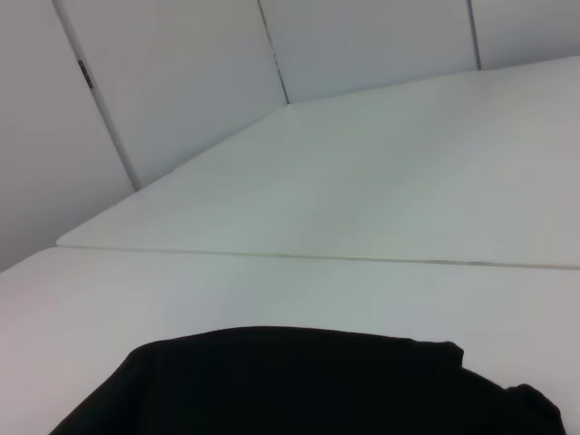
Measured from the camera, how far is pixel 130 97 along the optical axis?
873 mm

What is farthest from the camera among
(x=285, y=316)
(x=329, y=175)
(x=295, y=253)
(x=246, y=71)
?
(x=246, y=71)

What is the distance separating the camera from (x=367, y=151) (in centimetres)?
70.5

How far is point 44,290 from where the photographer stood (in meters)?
0.600

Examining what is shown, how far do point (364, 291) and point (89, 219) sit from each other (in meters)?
0.589

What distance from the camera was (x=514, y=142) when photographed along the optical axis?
577mm

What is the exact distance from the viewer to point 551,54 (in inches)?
33.07

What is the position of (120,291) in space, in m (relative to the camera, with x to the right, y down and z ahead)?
(-0.169, 0.070, 0.533)

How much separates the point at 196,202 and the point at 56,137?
0.796 ft

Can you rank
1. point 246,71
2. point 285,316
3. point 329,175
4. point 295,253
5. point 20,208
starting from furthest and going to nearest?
point 246,71 > point 20,208 > point 329,175 > point 295,253 > point 285,316

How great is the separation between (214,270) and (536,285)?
27.9 cm

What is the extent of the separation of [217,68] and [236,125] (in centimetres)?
11.0

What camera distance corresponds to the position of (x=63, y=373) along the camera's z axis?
0.417 meters

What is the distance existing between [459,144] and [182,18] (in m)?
0.553

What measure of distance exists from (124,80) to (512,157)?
1.960 ft

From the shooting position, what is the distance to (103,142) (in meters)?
0.849

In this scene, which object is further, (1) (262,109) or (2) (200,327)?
(1) (262,109)

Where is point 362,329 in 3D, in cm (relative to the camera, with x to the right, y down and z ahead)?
(4.3, 7.1, 35.2)

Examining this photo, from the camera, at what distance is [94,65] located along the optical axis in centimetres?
82.4

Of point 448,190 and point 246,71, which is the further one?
point 246,71

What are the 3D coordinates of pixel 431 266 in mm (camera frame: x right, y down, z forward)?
(99, 35, 399)

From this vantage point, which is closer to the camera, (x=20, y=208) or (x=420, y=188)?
(x=420, y=188)

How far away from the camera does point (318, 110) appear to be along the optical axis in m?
1.025
